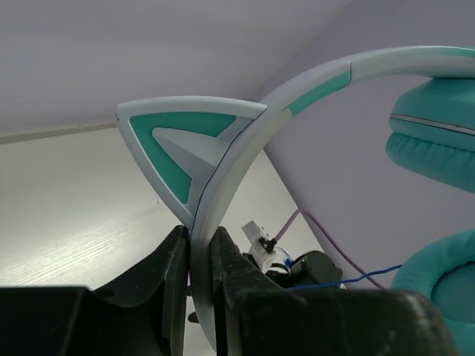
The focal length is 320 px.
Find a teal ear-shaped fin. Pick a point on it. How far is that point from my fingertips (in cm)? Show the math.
Where the fingertips would meet: at (199, 231), depth ≈ 14.9 cm
Teal ear-shaped fin: at (178, 137), depth ≈ 11.2 cm
Ahead = object depth − fingertip depth = 11.2 − 14.9 = -3.7 cm
Right of the fingertips ≈ -0.6 cm
Down from the fingertips ≈ -3.6 cm
Distance = √(ahead² + right² + down²) = √((-3.7)² + (-0.6)² + (-3.6)²) = 5.2 cm
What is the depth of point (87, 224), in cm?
58.6
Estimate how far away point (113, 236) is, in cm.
60.6
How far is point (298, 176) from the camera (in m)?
0.99
